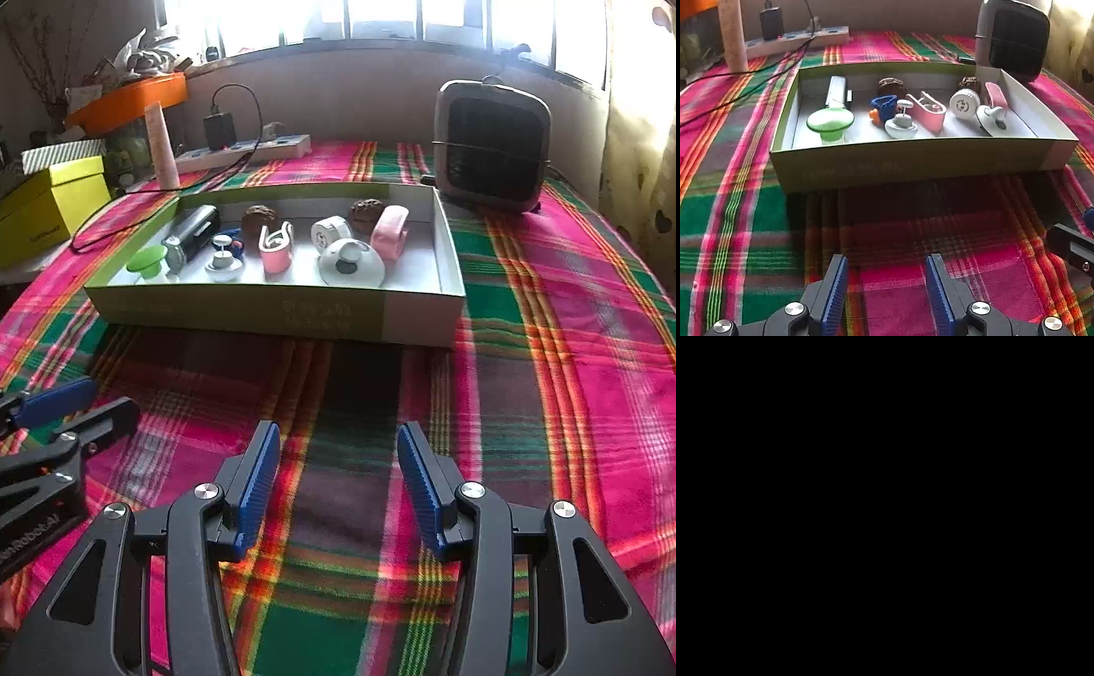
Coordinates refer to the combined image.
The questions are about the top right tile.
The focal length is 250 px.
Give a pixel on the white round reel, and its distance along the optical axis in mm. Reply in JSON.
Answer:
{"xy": [964, 105], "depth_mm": 224}

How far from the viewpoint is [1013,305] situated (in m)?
0.107

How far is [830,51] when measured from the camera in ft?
1.292

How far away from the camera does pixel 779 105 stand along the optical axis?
246 mm

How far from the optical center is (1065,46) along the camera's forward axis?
58.5 centimetres

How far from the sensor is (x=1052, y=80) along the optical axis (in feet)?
1.361

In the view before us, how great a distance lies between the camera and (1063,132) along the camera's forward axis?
0.614 ft

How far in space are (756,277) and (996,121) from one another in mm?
216

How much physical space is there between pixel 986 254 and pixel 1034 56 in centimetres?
33.5

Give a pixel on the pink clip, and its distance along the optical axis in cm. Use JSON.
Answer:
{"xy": [929, 111], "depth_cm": 20.7}

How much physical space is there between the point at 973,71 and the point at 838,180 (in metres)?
0.217

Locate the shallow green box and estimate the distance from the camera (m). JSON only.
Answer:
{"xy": [919, 162], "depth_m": 0.157}

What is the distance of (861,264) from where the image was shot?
12.5 centimetres

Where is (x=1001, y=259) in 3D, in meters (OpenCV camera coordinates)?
(0.068, 0.053, 0.128)

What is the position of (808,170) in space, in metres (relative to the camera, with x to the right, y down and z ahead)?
(-0.047, 0.001, 0.145)

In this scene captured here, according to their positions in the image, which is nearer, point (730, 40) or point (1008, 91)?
point (1008, 91)

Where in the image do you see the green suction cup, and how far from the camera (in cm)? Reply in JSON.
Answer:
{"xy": [831, 123], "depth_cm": 16.5}

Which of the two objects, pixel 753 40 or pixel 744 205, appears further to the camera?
pixel 753 40

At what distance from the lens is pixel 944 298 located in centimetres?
7.8

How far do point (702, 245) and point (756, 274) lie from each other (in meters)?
0.051

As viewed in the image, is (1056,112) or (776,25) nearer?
(1056,112)
